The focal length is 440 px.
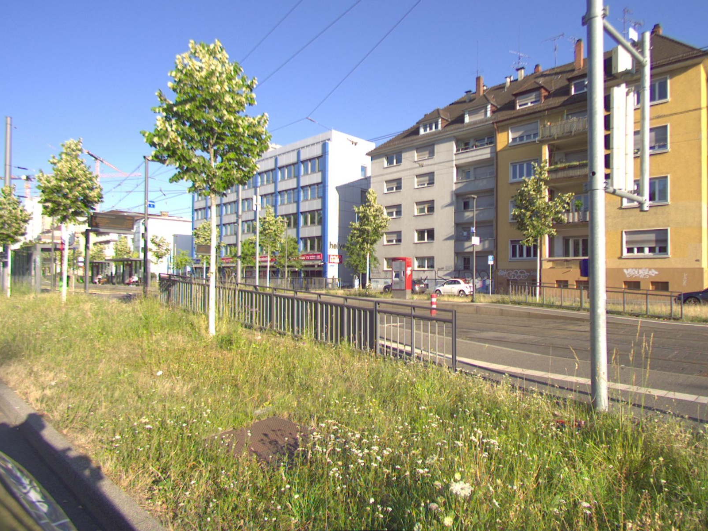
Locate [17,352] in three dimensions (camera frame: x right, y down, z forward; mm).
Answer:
(-5436, 1374, 7410)

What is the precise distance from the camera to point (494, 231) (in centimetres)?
3887

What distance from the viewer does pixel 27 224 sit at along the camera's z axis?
22.7m

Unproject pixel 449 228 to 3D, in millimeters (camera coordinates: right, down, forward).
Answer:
(9227, -3478, 42114)

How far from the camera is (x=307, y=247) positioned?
57487 mm

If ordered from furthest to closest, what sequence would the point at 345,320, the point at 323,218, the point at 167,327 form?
the point at 323,218 > the point at 167,327 > the point at 345,320

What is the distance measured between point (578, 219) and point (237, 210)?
169 feet

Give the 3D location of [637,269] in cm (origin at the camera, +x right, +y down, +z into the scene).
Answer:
(1895, 27, 2863)

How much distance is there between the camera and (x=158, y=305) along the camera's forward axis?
10252 millimetres

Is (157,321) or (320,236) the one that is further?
(320,236)

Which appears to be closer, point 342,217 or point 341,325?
point 341,325

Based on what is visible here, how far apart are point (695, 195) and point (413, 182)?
24448 millimetres

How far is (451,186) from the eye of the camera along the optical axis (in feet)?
138

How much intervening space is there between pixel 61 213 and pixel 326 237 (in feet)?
133

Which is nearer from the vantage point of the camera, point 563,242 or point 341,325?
point 341,325

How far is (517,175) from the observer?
1483 inches

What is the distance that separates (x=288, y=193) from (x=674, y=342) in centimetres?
5544

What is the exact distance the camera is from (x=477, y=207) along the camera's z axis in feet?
136

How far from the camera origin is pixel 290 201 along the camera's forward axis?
60147 mm

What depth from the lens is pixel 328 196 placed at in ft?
181

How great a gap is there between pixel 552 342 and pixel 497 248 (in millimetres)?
30837

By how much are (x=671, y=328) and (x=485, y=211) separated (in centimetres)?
2877

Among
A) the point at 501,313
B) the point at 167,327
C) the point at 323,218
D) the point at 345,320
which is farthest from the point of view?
the point at 323,218
